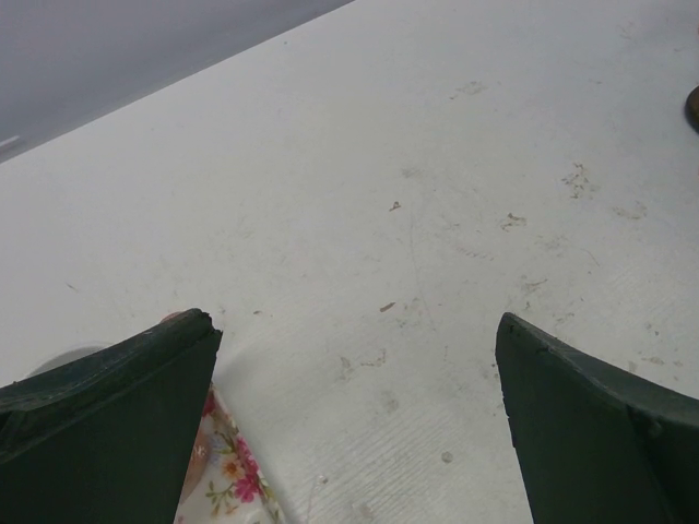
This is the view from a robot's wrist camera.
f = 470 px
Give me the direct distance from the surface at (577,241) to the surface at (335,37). 13.5 in
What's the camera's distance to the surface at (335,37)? 20.5 in
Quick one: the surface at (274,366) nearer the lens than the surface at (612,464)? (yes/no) no
